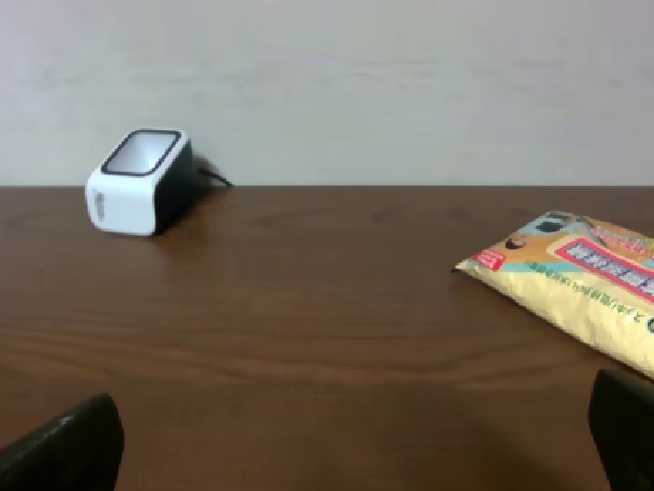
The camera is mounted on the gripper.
Would the barcode scanner at column 141, row 181 go between two walls 100 millimeters apart?
No

How far do you reckon the barcode scanner at column 141, row 181 is from the wipes packet at column 630, row 308? Measure in millimetres. No need to be exact. Leave out the unit.
461

So how far away from us is the wipes packet at column 630, row 308 in this picture? Measure in millimetres. No need to be exact. Leave out the unit.
323

Tell me the distance between the camera and the barcode scanner at column 141, row 181. Measure in millimetres. No need to be exact. Leave out the unit.
486

